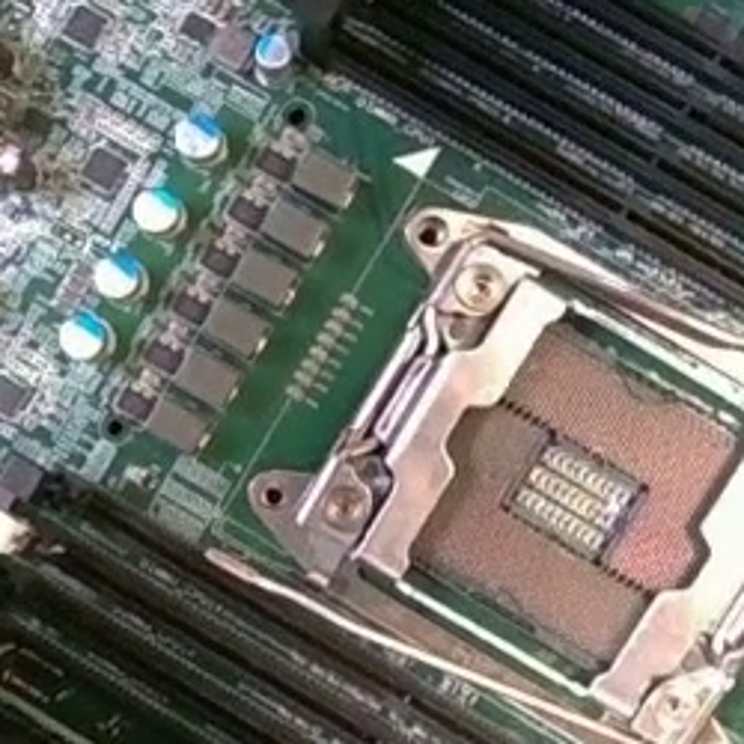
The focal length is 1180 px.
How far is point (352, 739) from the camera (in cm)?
21.5
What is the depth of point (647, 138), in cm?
20.5
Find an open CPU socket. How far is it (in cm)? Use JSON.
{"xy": [581, 507], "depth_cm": 21.2}
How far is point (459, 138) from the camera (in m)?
0.209
